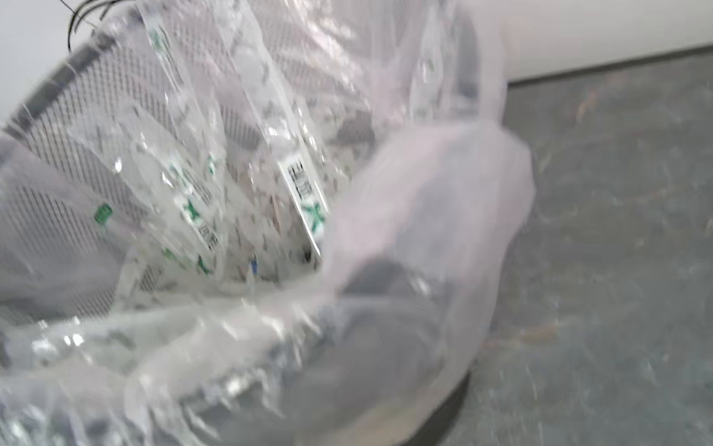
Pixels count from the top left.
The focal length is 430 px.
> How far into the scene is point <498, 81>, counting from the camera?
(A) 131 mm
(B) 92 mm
A
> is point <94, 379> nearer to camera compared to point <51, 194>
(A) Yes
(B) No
A
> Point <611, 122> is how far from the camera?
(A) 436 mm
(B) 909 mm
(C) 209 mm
A
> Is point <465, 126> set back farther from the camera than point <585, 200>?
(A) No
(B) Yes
A
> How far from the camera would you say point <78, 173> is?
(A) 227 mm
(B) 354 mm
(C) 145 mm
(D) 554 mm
A
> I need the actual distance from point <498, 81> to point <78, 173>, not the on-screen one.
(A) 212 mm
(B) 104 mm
A
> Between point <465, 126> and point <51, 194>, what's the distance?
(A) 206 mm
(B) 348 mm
A
